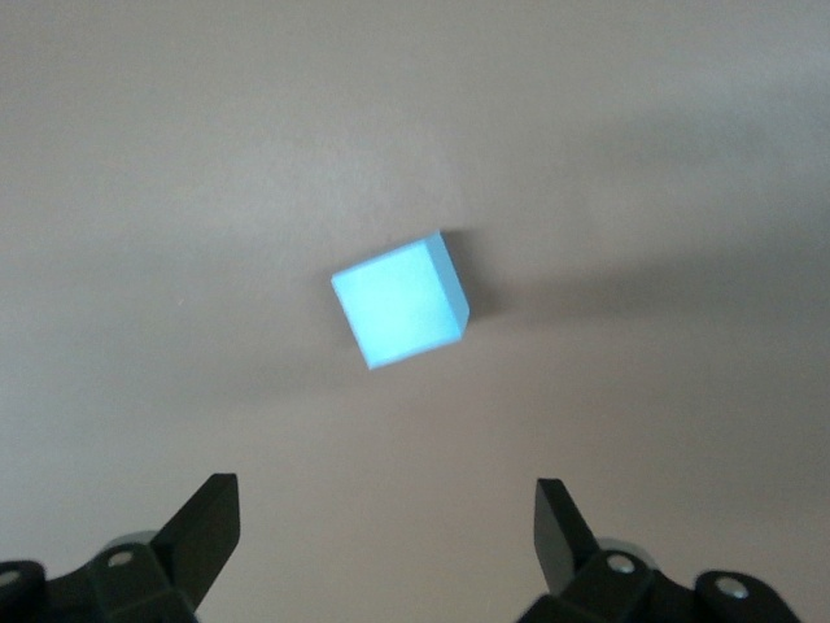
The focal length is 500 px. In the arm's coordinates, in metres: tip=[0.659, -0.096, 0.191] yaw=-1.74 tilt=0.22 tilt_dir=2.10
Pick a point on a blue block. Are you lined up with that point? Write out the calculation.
Blue block: pixel (402, 297)
Going straight down, the gripper lands at: (451, 342)
Error right in the picture ≈ -0.022 m
Error up in the picture ≈ 0.043 m
Picture right, in the arm's axes = (cos(yaw), sin(yaw)) = (cos(-1.74), sin(-1.74)) = (-0.168, -0.986)
Picture up, in the arm's axes = (-sin(yaw), cos(yaw)) = (0.986, -0.168)
Move = error right * picture right + error up * picture up = -0.022 * (-0.168, -0.986) + 0.043 * (0.986, -0.168) = (0.046, 0.014) m
New position = tip + move = (0.659, -0.096) + (0.046, 0.014) = (0.705, -0.082) m
Length of the move = sqrt(0.046^2 + 0.014^2) = 0.048 m
Lined up (within 0.02 m)? 0.048 >= 0.02, so no
